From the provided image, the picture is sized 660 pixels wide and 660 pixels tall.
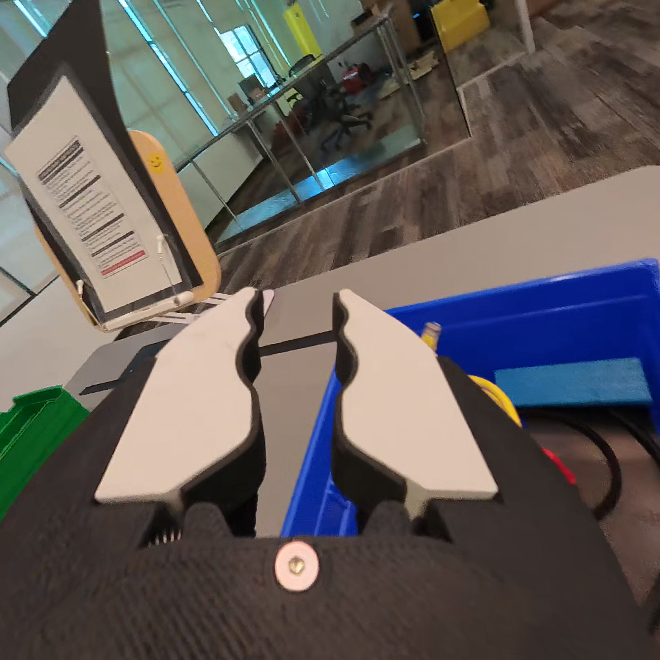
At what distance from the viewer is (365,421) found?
0.257 ft

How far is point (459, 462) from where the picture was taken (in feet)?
0.235

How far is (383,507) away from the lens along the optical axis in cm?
6.3

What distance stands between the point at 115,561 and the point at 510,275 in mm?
449

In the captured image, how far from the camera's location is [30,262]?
2830mm

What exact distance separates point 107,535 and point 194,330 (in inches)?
2.20

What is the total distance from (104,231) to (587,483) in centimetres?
62.0

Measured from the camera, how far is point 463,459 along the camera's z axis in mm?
72

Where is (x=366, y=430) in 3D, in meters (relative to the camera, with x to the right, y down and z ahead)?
(0.007, 0.020, 0.077)

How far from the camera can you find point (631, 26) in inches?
95.03

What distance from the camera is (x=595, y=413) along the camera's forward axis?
0.285m

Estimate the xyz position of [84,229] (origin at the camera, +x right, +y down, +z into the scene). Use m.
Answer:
(-0.381, -0.155, 0.528)

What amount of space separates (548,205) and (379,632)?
1.770ft

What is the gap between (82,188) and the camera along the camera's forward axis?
488 mm

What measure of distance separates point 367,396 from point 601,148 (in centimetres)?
216.4

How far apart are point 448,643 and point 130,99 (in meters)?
5.419

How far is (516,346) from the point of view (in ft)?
0.993

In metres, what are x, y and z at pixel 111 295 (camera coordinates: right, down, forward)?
(-0.364, -0.058, 0.573)
